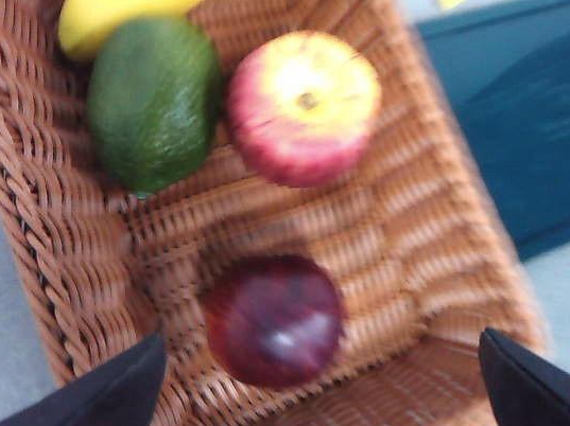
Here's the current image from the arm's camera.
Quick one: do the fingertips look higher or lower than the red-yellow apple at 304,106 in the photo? In the photo, the fingertips appear lower than the red-yellow apple at 304,106.
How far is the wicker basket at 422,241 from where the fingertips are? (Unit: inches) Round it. It measures 6 inches.
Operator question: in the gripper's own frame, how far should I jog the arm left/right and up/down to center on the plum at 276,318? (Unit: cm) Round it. Aligning the claw with the plum at 276,318 in the gripper's own frame takes 2 centimetres to the left and 3 centimetres down.
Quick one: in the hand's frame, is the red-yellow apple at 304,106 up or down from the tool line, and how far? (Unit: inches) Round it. Move 2 inches up.
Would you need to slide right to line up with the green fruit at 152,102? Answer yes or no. no
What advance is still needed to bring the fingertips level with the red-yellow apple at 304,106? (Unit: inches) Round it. Around 4 inches forward.
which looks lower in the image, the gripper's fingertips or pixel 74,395 In the image, pixel 74,395 appears lower than the gripper's fingertips.
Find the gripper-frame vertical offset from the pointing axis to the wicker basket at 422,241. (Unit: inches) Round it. It's 1 inch down in the gripper's frame.
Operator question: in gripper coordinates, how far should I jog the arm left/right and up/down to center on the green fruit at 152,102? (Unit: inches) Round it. It's 3 inches to the left and 2 inches up in the gripper's frame.
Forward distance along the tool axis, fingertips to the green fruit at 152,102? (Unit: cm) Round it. 11 centimetres more.
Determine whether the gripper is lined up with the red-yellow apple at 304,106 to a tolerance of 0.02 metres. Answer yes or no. no
